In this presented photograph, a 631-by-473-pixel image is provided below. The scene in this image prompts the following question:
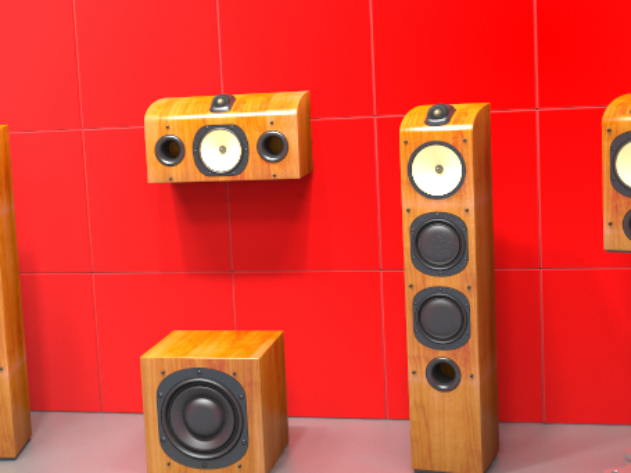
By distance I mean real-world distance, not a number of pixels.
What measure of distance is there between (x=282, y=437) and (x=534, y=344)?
0.86 m

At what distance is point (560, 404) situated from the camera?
4005 mm

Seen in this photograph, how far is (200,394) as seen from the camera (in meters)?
3.58

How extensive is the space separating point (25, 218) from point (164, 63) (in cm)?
75

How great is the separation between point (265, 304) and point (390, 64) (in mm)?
892

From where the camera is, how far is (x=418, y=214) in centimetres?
347

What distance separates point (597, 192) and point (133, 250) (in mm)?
1521

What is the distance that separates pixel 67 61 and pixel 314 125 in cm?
88

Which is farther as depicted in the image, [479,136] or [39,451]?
[39,451]

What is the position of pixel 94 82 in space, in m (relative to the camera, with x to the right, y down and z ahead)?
(-0.75, -0.52, 4.11)

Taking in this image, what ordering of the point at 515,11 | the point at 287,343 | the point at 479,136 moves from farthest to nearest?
the point at 287,343, the point at 515,11, the point at 479,136

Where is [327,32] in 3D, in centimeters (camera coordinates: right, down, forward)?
(4, -65, 395)

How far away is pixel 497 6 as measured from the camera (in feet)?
12.6

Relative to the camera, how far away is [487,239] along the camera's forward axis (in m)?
3.56

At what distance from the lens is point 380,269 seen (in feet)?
13.3

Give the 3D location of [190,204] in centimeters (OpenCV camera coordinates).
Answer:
(-42, -11, 412)

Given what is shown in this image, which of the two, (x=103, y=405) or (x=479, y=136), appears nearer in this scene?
(x=479, y=136)

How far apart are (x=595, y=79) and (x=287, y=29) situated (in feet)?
3.16

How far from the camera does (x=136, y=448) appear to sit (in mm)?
3881

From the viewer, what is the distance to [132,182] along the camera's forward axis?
4.14m

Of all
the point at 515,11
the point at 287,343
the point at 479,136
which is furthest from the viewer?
the point at 287,343

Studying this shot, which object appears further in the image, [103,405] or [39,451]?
[103,405]

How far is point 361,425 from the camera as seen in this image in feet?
13.3
